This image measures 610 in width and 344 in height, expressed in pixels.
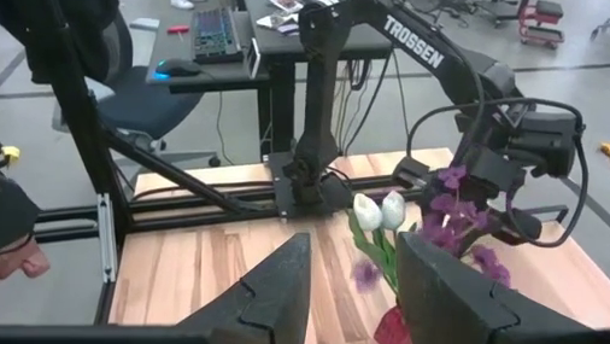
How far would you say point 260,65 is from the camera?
1141 millimetres

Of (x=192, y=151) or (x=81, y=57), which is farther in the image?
(x=192, y=151)

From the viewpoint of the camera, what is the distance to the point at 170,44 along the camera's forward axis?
1.30m

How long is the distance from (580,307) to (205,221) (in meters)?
0.63

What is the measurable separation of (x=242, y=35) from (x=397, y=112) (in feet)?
5.72

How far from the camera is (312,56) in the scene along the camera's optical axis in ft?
2.00

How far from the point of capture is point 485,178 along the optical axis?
17.83 inches

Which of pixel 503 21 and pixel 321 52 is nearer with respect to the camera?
pixel 321 52

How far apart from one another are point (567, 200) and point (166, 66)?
2.17 metres

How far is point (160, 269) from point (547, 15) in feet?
14.68

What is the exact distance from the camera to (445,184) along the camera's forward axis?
0.46 meters

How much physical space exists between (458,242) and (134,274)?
0.54m

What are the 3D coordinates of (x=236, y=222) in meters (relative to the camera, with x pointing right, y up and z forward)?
(-0.137, -0.102, 0.793)

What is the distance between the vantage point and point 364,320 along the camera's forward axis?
63.0 cm

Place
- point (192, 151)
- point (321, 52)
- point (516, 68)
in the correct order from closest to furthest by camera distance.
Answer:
point (321, 52), point (192, 151), point (516, 68)

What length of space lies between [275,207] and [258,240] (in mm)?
82

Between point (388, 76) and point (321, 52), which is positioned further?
point (388, 76)

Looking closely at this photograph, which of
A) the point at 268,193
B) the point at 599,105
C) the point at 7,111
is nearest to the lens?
the point at 268,193

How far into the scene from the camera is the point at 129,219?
0.75 meters

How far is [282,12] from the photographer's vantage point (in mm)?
1328

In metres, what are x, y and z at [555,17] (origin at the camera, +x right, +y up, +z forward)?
(2.486, 1.533, 3.805)

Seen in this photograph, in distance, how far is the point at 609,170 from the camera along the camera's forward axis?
2365 millimetres

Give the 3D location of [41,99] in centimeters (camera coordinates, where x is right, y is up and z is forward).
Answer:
(-186.3, 51.1, 281.7)
